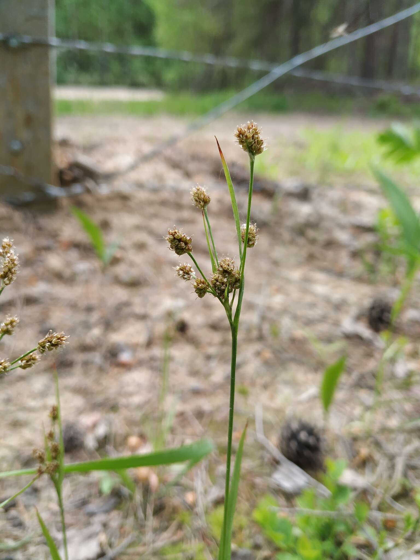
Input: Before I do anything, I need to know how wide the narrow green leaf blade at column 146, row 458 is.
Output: Edge to edge, the narrow green leaf blade at column 146, row 458 spans 4 mm.
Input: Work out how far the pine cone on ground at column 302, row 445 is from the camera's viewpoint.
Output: The distance between the camera and the pine cone on ground at column 302, row 445 comes out to 288 mm.
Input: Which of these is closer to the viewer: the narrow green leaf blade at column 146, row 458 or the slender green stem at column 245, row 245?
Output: Looking at the narrow green leaf blade at column 146, row 458 and the slender green stem at column 245, row 245, what sits nearer the lens is the slender green stem.
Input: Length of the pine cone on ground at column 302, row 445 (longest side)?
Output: The actual length of the pine cone on ground at column 302, row 445 is close to 36 mm.
